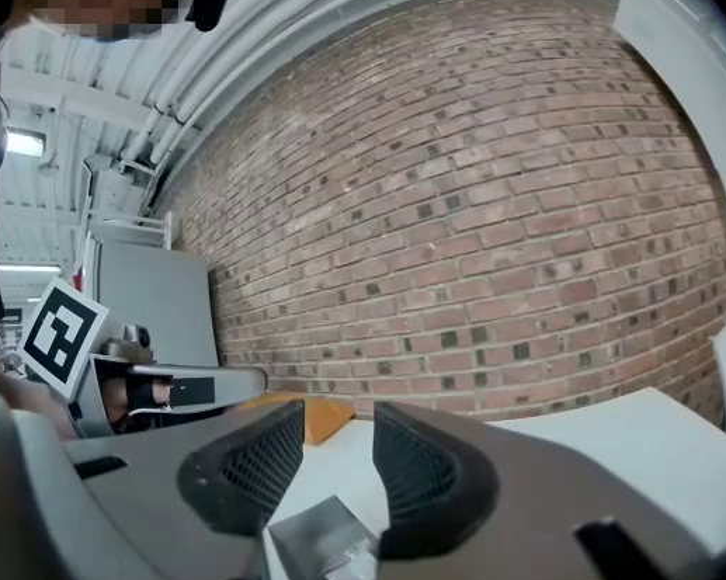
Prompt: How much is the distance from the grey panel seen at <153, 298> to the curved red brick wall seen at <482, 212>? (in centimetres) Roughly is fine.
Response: about 118 cm

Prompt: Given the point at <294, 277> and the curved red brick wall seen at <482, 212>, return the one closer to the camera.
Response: the curved red brick wall seen at <482, 212>

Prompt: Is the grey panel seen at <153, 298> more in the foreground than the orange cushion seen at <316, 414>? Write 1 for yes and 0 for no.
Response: 0

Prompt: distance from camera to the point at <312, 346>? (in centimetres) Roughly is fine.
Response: about 70 cm

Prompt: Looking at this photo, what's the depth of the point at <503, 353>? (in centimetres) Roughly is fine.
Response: about 49 cm

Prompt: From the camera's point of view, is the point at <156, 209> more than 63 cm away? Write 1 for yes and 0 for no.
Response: 1

